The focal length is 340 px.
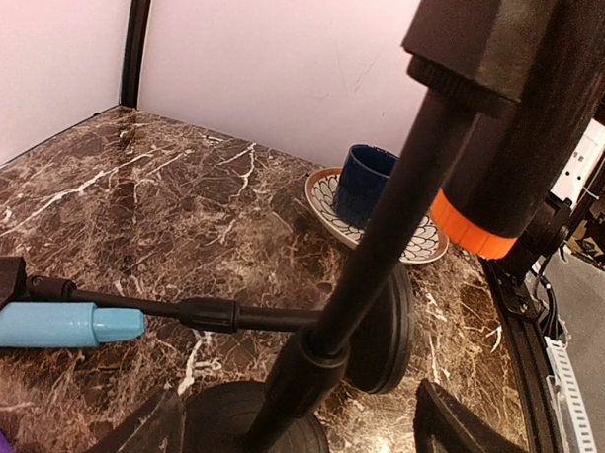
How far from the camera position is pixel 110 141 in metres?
0.46

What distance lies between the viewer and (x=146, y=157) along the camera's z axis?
0.45 metres

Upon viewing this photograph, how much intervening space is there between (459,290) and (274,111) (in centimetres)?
45.4

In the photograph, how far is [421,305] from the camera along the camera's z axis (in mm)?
366

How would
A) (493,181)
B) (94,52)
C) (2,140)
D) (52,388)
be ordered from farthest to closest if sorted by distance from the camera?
(94,52) → (2,140) → (52,388) → (493,181)

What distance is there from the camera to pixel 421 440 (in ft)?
0.27

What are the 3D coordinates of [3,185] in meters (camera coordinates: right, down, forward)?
(-0.377, -0.053, 0.309)

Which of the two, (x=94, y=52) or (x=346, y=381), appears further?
(x=94, y=52)

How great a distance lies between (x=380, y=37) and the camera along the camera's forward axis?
0.52m

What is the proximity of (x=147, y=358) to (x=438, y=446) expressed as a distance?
8.65 inches

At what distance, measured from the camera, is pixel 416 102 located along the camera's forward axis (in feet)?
1.85

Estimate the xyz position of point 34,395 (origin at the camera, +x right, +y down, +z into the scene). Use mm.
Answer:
(-188, 120, 165)

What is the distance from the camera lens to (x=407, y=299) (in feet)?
0.67

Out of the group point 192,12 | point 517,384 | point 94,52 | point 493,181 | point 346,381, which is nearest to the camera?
point 493,181

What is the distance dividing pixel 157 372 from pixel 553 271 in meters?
0.68

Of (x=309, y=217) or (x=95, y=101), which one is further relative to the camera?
(x=95, y=101)

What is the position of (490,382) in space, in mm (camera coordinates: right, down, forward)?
(200, 163, 294)

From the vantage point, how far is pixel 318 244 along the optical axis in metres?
0.40

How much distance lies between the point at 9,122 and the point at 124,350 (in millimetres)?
402

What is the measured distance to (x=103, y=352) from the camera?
0.21 meters

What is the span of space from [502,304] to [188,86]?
0.68 m

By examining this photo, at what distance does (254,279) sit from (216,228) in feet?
0.27

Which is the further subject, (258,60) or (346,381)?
(258,60)
